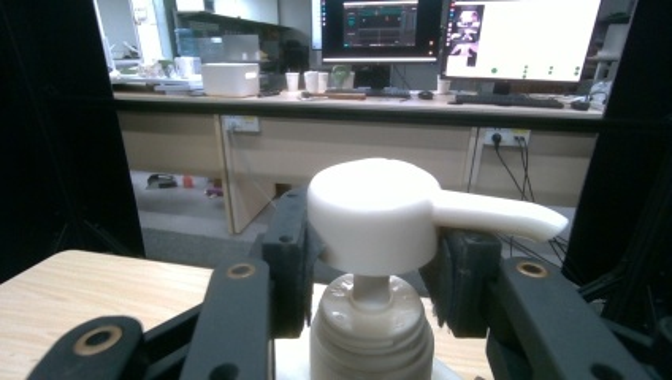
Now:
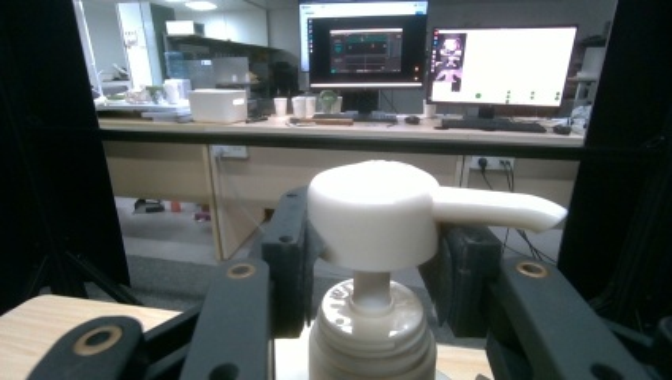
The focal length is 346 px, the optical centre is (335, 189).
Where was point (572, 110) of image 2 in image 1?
[592, 86]
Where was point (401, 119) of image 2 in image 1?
[414, 94]
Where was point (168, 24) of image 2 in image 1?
[178, 1]
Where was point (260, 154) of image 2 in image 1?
[272, 128]
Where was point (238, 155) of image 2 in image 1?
[250, 130]
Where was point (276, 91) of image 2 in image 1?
[286, 69]
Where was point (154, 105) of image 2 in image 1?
[167, 79]
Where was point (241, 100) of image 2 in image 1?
[253, 74]
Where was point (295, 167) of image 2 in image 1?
[307, 141]
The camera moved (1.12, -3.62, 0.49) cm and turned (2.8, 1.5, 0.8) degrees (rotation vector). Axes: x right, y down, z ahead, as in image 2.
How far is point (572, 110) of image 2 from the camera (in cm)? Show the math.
In image 1: (592, 86)
Lens distortion: small
With the camera's turn undone = (592, 86) rotated by (-2.8, -1.5, -0.8) degrees = (574, 102)
Disparity in y = 102 - 110 = -8 px, too small to triangulate
Estimated depth ≈ 166.1 cm
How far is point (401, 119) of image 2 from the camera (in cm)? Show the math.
In image 1: (414, 94)
Lens distortion: small
With the camera's turn undone = (414, 94) rotated by (-2.8, -1.5, -0.8) degrees = (402, 111)
Disparity in y = 111 - 119 = -8 px, too small to triangulate
Estimated depth ≈ 177.7 cm
